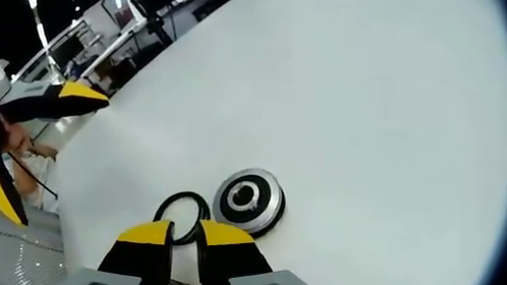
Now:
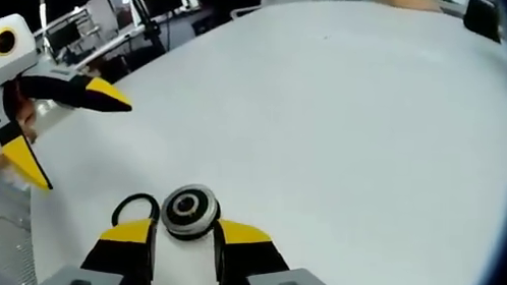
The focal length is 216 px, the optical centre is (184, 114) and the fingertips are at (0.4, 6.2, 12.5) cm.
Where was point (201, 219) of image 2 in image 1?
[265, 211]
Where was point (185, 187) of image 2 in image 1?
[236, 175]
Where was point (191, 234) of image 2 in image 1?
[257, 231]
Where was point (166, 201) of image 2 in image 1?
[217, 195]
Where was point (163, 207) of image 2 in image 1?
[214, 203]
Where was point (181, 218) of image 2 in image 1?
[240, 213]
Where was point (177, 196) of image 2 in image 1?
[230, 188]
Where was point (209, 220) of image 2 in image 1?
[276, 210]
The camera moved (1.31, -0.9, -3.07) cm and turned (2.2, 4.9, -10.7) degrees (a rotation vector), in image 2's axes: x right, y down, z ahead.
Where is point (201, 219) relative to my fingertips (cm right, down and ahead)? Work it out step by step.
In image 1: (265, 211)
Lens distortion: too large to triangulate
Depth by eye ≈ 13.2 cm
Right of the camera ≈ 1.1 cm
Down from the camera ≈ 7.0 cm
From the fingertips = (right, down, depth) - fingertips = (1.1, 7.0, 13.2) - (0.4, 6.2, 12.5) = (0.7, 0.8, 0.7) cm
If I closed now, would that point be between the fingertips? maybe
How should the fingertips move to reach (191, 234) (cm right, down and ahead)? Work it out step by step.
In image 1: (257, 231)
Lens distortion: too large to triangulate
Depth by eye ≈ 13.1 cm
Right of the camera ≈ 0.5 cm
Down from the camera ≈ 8.2 cm
From the fingertips = (right, down, depth) - fingertips = (0.5, 8.2, 13.1) - (0.4, 6.2, 12.5) = (0.1, 2.0, 0.6) cm
If I closed now, would that point be between the fingertips? no
